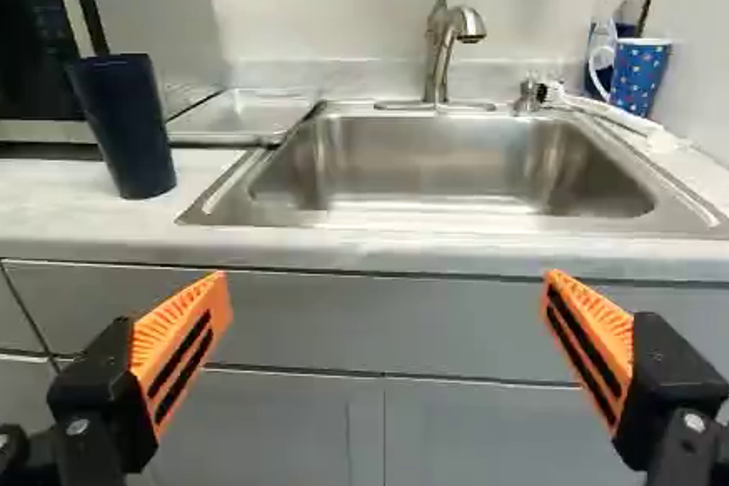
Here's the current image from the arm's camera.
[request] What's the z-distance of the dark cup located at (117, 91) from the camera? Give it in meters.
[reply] I'd say 0.413 m.
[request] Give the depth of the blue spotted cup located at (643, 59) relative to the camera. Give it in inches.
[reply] Around 26.2 in.
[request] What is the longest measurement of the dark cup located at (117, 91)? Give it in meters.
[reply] close to 0.160 m
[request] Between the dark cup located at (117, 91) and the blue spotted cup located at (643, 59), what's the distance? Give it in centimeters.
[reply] 77.7 cm
